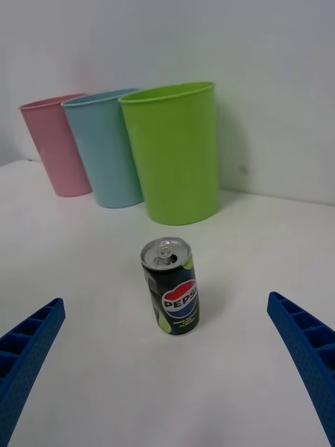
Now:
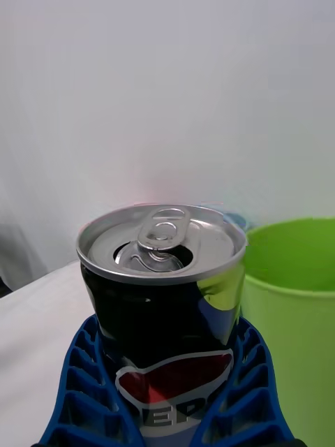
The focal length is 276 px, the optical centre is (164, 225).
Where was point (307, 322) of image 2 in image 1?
[151, 119]
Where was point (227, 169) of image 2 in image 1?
[130, 52]
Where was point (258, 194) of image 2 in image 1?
[150, 71]
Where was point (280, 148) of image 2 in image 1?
[161, 33]
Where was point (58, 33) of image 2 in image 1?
out of view
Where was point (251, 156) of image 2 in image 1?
[144, 40]
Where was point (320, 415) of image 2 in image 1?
[165, 183]
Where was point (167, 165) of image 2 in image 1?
[88, 51]
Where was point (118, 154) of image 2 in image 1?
[47, 42]
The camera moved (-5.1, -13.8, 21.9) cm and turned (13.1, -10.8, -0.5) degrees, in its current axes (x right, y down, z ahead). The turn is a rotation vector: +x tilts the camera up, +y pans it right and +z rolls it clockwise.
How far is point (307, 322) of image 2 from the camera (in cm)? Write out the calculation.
Match in image 1: (151, 119)
Lens distortion: small
Without the rotation = (151, 119) rotated by (-13.1, 10.8, 0.5) degrees = (203, 186)
Shift in y = 186 - 322 = -136 px
Pixels from centre = 186 - 225 = -39 px
Depth = (focal length × move down - pixels from centre × move ahead) / shift = (276 × (-13.8) - (-39) × 21.9) / (-136) = (-3808.8 - (-854.1)) / (-136) = -2954.7 / (-136) = 21.7 cm
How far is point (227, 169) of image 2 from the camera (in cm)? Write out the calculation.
Match in image 1: (130, 52)
Lens distortion: small
Without the rotation = (130, 52) rotated by (-13.1, 10.8, 0.5) degrees = (184, 131)
Shift in x = 184 - 227 = -43 px
Pixels from centre = 184 - 164 = 20 px
Depth = (focal length × move right - pixels from centre × move ahead) / shift = (276 × (-5.1) - 20 × 21.9) / (-43) = (-1407.6 - 438) / (-43) = -1845.6 / (-43) = 42.9 cm
